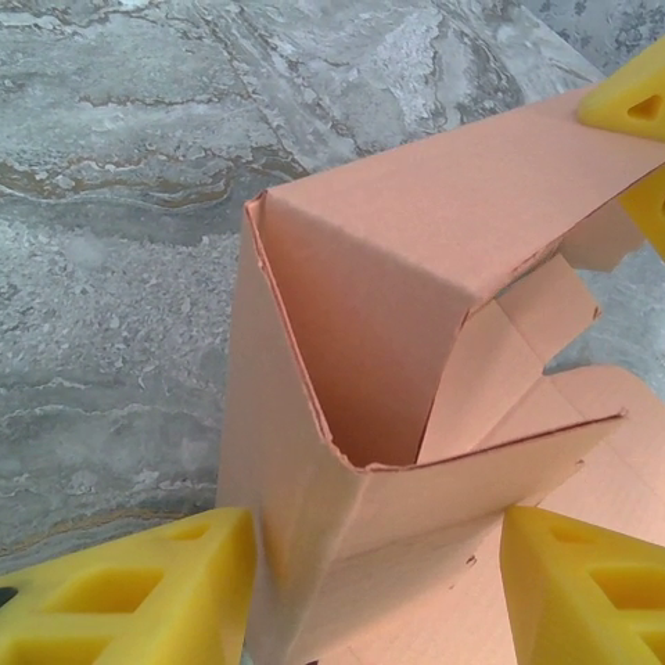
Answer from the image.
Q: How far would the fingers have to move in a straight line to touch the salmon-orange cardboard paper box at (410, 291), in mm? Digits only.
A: 49
